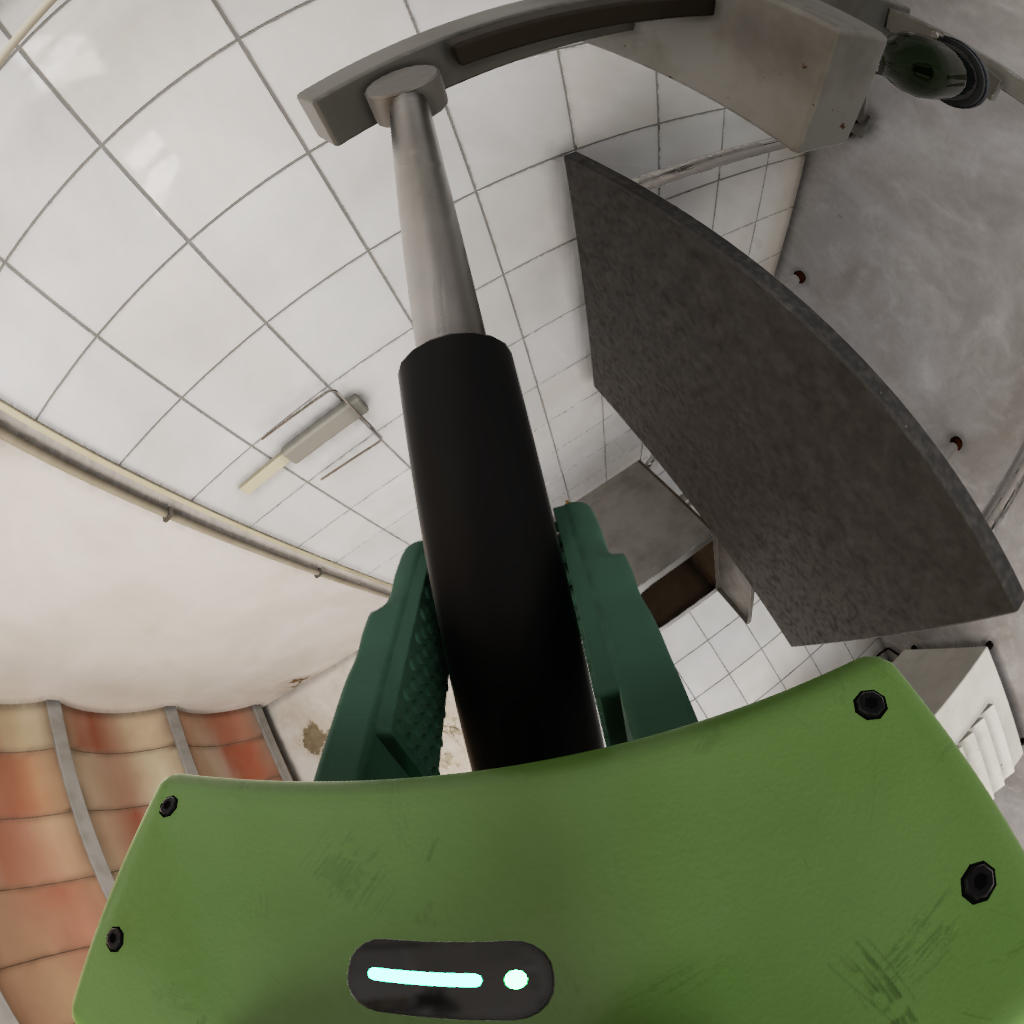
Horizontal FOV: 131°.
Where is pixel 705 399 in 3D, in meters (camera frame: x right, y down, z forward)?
(0.349, -0.203, 0.742)

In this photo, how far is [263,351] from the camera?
2.184ft

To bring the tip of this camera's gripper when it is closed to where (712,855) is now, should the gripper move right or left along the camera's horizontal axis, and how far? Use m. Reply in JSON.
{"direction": "right", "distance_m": 0.021}

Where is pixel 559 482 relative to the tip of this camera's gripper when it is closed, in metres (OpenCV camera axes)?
(0.198, -0.128, 1.693)

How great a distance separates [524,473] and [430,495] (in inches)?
0.90

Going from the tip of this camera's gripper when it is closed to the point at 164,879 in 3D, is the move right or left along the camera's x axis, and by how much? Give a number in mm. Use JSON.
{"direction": "left", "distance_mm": 42}

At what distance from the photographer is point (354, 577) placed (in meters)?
1.565

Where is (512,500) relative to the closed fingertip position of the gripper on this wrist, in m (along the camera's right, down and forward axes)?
(0.003, -0.010, -0.044)

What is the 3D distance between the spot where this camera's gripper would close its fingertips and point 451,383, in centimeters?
5.6

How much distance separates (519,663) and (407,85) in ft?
0.898

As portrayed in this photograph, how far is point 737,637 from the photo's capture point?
1.959 m

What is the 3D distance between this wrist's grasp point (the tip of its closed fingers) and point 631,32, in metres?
0.415

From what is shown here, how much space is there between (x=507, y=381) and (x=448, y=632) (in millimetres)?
65

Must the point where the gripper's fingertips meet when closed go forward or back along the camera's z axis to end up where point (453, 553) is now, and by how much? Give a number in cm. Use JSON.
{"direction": "back", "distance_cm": 4.6}

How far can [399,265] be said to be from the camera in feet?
2.230

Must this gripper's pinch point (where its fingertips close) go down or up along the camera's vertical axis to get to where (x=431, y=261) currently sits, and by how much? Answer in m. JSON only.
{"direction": "up", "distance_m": 0.086}

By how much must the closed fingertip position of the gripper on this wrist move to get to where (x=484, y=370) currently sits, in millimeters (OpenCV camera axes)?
(-4, -43, -36)

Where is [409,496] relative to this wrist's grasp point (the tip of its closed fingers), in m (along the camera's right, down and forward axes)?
(-0.304, -0.054, 1.175)

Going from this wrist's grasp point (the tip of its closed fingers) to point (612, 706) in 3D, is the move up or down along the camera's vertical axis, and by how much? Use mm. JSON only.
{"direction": "down", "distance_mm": 24}

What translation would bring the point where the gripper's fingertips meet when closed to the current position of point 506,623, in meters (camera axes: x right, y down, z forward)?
(0.002, 0.017, -0.052)
